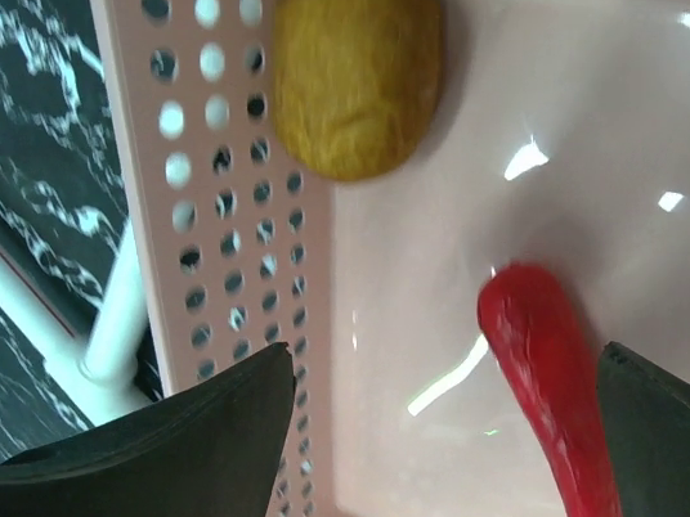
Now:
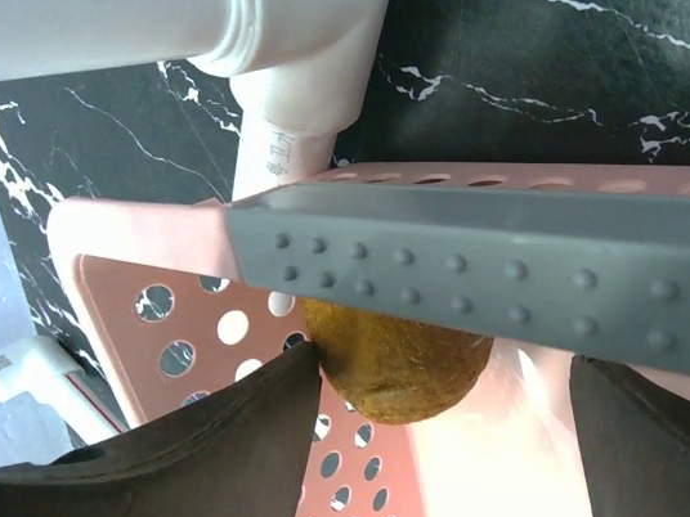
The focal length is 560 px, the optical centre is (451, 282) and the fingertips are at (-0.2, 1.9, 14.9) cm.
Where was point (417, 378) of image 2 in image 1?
[386, 107]
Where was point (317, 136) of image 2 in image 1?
out of view
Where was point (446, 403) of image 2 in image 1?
[397, 151]
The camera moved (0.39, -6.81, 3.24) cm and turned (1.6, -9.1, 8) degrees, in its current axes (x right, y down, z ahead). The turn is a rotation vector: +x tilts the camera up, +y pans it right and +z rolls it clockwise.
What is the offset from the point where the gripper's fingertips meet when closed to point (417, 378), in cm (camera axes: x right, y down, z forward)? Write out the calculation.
In image 1: (386, 107)
Lens distortion: small
With the camera's turn undone = (386, 107) rotated by (-1.6, 9.1, -8) degrees = (453, 130)
Shift in y = 130 - 378 = -248 px
Pixels from centre = 130 - 282 = -152 px
Depth = (focal length · move down - pixels from centre · move ahead) / shift = (560 · (-6.81) - (-152) · 3.24) / (-248) = (-3813.6 - (-492.48)) / (-248) = -3321.12 / (-248) = 13.4 cm
Right of the camera = (x - centre x) · depth / focal length = (417 - 451) · 13.4 / 560 = -0.8 cm
Down from the camera = (y - centre y) · depth / focal length = (378 - 282) · 13.4 / 560 = 2.3 cm
From the fingertips = (right, down, depth) - fingertips = (-0.8, 2.3, 13.4) - (-0.2, 1.9, 14.9) = (-0.6, 0.4, -1.5) cm
If I closed now, would that point be between the fingertips? yes
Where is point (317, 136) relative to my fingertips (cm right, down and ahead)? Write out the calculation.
In image 1: out of view, so can't triangulate
Depth by eye ≈ 13.4 cm
Right of the camera = (x - centre x) · depth / focal length = (317 - 451) · 13.4 / 560 = -3.2 cm
Down from the camera = (y - centre y) · depth / focal length = (136 - 282) · 13.4 / 560 = -3.5 cm
From the fingertips = (right, down, depth) - fingertips = (-3.2, -3.5, 13.4) - (-0.2, 1.9, 14.9) = (-3.0, -5.4, -1.5) cm
If I closed now, would that point be between the fingertips? no
